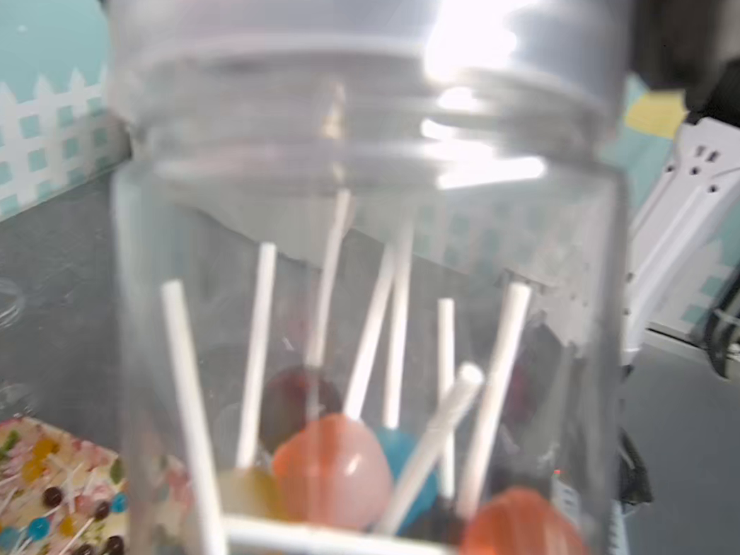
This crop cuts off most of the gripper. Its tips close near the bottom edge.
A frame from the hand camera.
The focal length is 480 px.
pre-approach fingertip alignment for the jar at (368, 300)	0 centimetres right, then 6 centimetres up.
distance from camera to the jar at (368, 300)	6 centimetres.
